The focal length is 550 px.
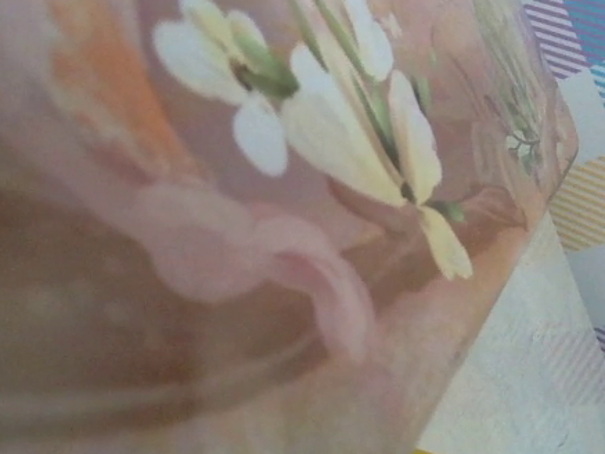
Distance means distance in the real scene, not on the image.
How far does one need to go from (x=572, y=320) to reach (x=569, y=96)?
240mm

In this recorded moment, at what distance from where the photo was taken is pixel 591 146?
1.848ft

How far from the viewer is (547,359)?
37.2 centimetres

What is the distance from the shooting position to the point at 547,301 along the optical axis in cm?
42.2

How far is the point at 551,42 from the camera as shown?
1.857 ft

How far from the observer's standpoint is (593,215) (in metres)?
0.573

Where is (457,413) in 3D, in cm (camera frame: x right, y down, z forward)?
(6.8, 8.2, 23.5)

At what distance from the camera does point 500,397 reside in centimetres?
28.1

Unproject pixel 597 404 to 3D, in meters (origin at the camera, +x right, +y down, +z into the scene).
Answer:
(0.245, 0.148, 0.443)

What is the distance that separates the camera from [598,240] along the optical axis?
1.886 ft

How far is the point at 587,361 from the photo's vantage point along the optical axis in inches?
18.28

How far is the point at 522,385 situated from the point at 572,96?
14.55 inches

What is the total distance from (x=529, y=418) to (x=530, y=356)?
0.050 meters

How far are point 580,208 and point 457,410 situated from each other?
42.4 cm

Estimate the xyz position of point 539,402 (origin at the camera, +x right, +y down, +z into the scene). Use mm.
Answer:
(145, 108, 329)

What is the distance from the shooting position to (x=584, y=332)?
0.491m
